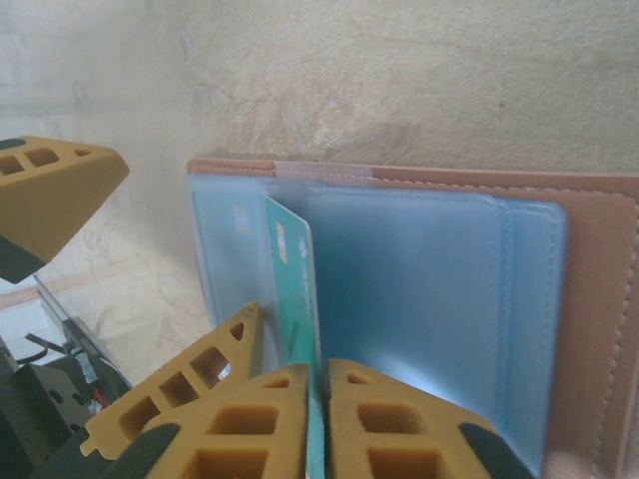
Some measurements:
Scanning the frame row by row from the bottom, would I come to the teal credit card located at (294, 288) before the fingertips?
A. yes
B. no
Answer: B. no
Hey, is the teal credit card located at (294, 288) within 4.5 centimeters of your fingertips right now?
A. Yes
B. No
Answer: A. Yes
